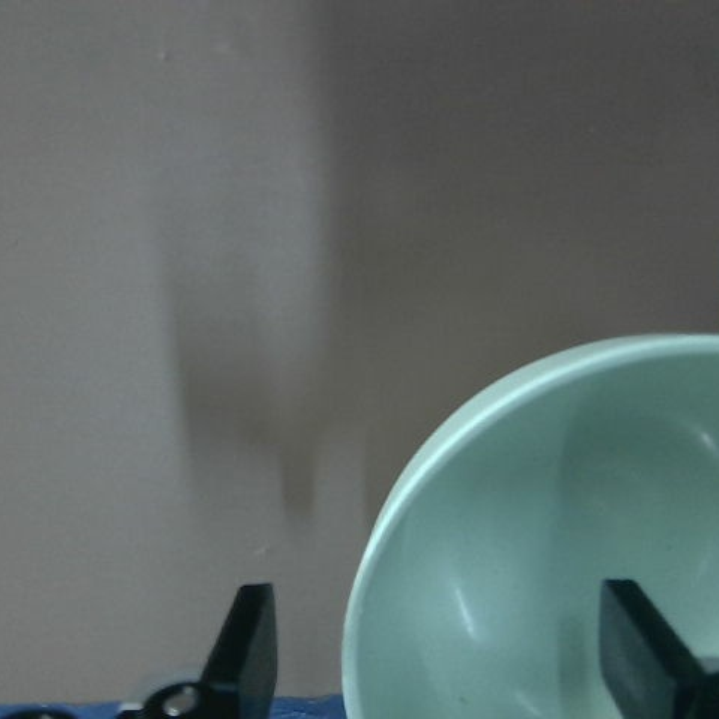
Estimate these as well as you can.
(1) Relative to the claw's center line in the wrist camera, how far up or down is the green bowl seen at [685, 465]? Answer in a sentence.
Solution: Relative to where the jaws point in the wrist view, the green bowl is 2.8 cm up.
(2) Looking at the image, how far left or right of the fingertips is the green bowl? Answer in a sentence.
Solution: With respect to the gripper tips, the lateral displacement of the green bowl is 6.7 cm to the right.
(3) How far is the green bowl beyond where the jaws currently end, along the gripper axis? Answer in a sentence.
Solution: The approach-axis offset between the TCP and the green bowl is 2.6 cm.
